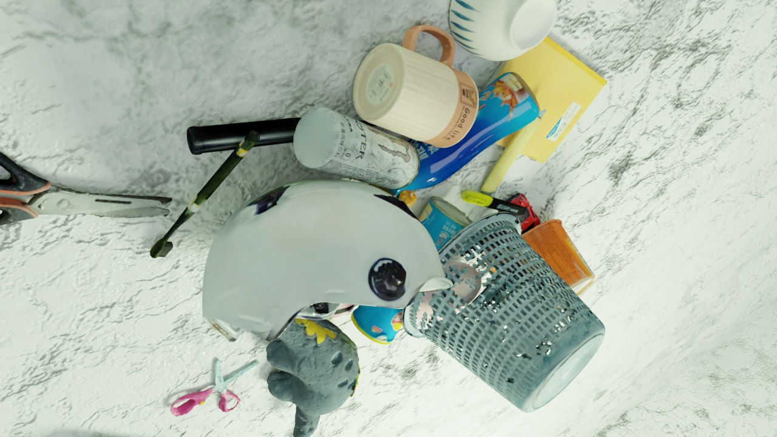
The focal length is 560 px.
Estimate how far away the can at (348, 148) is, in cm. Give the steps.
Edge pixels: (294, 131), (419, 164)
True span across the line of sight ≈ 13.2 cm
Span in the image = √((419 - 294)² + (164 - 131)²) = 129 px
Depth = focal length · true span / span in the image = 560 · 13.2 / 129 = 57.3 cm
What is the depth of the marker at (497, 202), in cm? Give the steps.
Edge pixels: (460, 194), (526, 212)
True span across the line of sight ≈ 10.0 cm
Span in the image = √((526 - 460)² + (212 - 194)²) = 68 px
Depth = focal length · true span / span in the image = 560 · 10.0 / 68 = 82.4 cm
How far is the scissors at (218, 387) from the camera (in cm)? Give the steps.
Edge pixels: (171, 412), (257, 361)
True span across the line of sight ≈ 14.3 cm
Span in the image = √((257 - 171)² + (412 - 361)²) = 100 px
Depth = focal length · true span / span in the image = 560 · 14.3 / 100 = 80.1 cm
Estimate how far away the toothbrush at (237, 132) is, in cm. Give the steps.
Edge pixels: (187, 141), (294, 131)
True span across the line of sight ≈ 10.8 cm
Span in the image = √((294 - 187)² + (141 - 131)²) = 107 px
Depth = focal length · true span / span in the image = 560 · 10.8 / 107 = 56.5 cm
